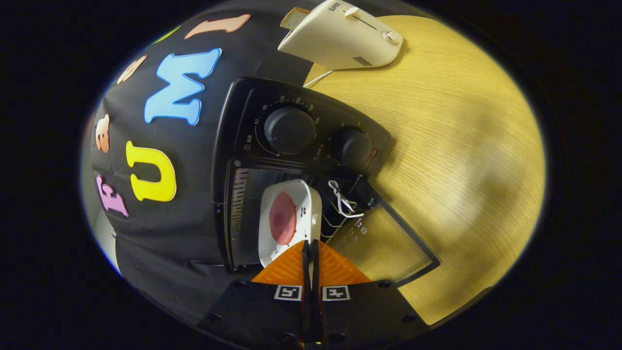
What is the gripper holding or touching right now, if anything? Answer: The gripper appears to be holding the edge of a white dish with something pink on it.
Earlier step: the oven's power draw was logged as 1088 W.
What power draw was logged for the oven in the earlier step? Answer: The oven's power draw was logged as 1088 W.
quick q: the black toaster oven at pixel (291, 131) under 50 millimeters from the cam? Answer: nope
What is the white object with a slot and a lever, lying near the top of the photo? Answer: A pop-up toaster
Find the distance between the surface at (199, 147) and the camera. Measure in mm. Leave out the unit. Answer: 456
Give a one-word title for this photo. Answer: Toasting
